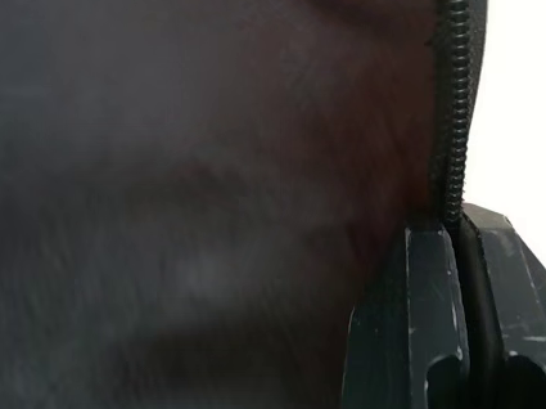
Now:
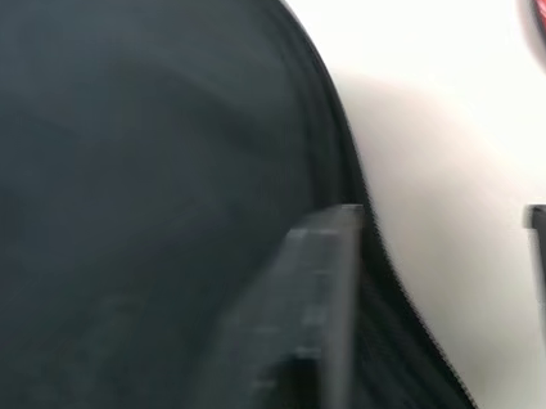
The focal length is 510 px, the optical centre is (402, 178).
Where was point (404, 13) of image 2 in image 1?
[509, 81]
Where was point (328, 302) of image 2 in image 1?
on the gripper
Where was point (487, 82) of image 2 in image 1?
out of view
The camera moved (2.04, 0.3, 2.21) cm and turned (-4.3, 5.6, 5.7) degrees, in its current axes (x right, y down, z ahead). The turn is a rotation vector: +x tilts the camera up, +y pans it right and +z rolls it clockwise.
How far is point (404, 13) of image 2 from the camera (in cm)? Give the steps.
Same point in image 1: (509, 81)
Lens distortion: small
With the camera's turn undone = (509, 81) rotated by (4.3, -5.6, -5.7) degrees = (447, 35)
Parallax in x = 447 - 404 = 43 px
Pixels from centre = 447 - 402 = 45 px
Depth = (focal length * move right - pixels from centre * move ahead) / parallax = (510 * 2.04 - 45 * 2.21) / 43 = (1040.4 - 99.45) / 43 = 940.95 / 43 = 21.9 cm
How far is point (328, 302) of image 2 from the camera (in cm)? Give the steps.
Same point in image 1: it moves with the camera, so can't triangulate
Depth ~ 6.0 cm
